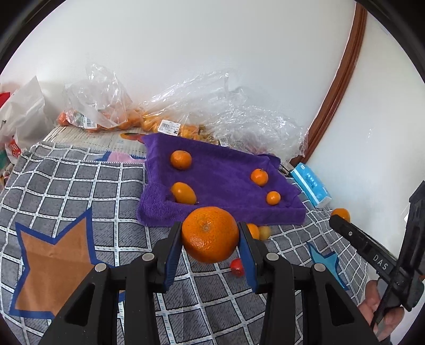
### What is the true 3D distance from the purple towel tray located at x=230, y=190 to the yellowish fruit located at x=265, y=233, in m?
0.117 metres

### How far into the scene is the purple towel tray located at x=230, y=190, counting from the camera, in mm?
I'd say 331 millimetres.

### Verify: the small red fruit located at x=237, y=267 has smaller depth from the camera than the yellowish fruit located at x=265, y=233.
Yep

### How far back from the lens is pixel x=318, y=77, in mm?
I'd estimate 487 millimetres.

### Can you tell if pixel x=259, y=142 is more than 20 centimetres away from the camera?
Yep

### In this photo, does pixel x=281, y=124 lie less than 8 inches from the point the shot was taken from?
Nope

